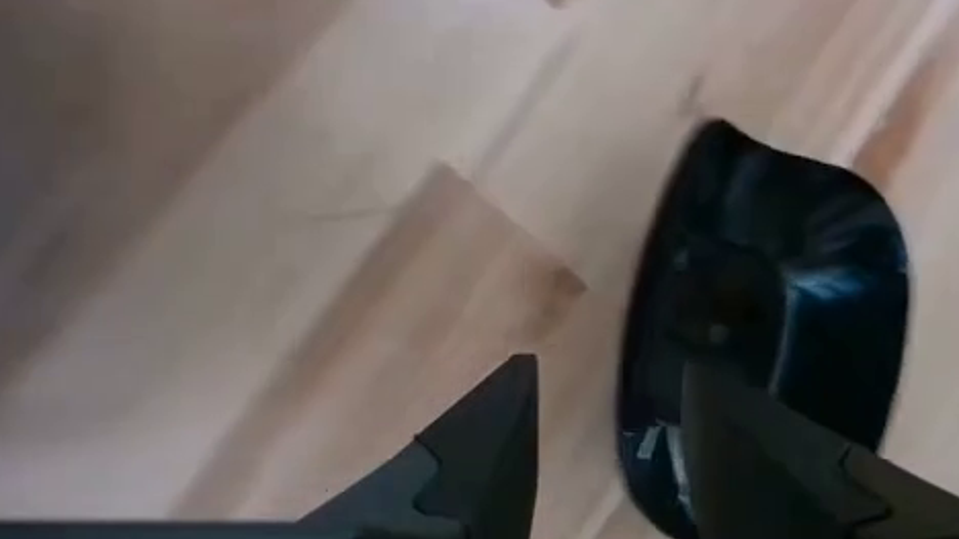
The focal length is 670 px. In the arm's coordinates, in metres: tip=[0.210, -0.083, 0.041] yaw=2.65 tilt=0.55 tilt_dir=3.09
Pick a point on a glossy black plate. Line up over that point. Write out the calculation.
Glossy black plate: at (773, 320)
Where the gripper would land: (513, 341)
Error right in the picture ≈ 0.058 m
Error up in the picture ≈ 0.002 m
Picture right, in the arm's axes = (cos(yaw), sin(yaw)) = (cos(2.65), sin(2.65)) = (-0.882, 0.472)
Picture up, in the arm's axes = (-sin(yaw), cos(yaw)) = (-0.472, -0.882)
Move = error right × picture right + error up × picture up = 0.058 × (-0.882, 0.472) + 0.002 × (-0.472, -0.882) = (-0.052, 0.026) m
Goal = tip + move = (0.210, -0.083) + (-0.052, 0.026) = (0.158, -0.057) m
Length of the move = √((-0.052)² + 0.026²) = 0.058 m
Already lined up (within 0.02 m)? 0.058 ≥ 0.02, so no
